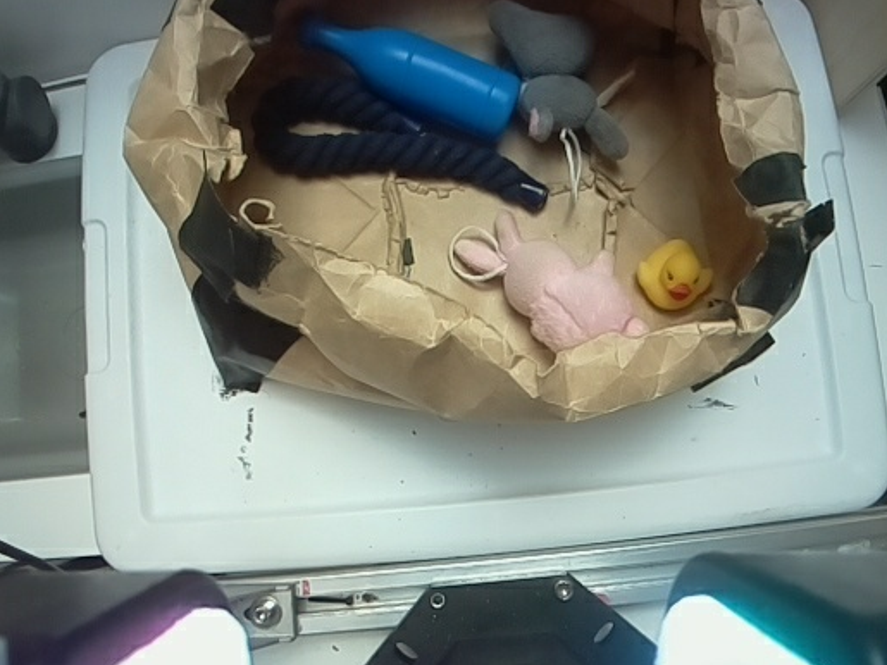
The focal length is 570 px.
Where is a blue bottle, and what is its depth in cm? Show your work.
Position in the image: (440, 85)
Edge pixels: (301, 29), (511, 113)
Size in the image = sqrt((511 - 301)**2 + (113 - 29)**2) = 226 px
Real size ~ 11.4 cm
Distance = focal length * real size / size in the image = 570 * 11.4 / 226 = 28.8 cm
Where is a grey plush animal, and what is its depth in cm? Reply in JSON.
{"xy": [552, 47], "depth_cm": 26.9}
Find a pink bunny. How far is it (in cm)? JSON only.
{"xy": [570, 302], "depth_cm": 25.4}
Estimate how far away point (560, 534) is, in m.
0.302
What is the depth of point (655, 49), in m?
0.278
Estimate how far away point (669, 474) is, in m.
0.304
